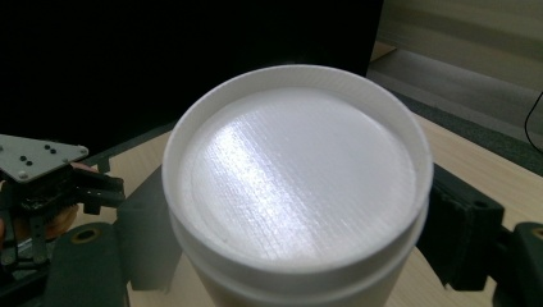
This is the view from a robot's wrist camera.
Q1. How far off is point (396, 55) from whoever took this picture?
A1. 213.0 centimeters

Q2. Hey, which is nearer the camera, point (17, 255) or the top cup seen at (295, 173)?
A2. the top cup seen at (295, 173)

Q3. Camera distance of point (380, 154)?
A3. 7.5 centimeters

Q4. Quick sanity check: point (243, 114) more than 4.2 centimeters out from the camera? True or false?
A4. true

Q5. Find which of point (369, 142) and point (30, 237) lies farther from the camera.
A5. point (30, 237)

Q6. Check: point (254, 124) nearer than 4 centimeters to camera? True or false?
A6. false

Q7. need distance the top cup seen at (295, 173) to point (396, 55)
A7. 239.8 centimeters

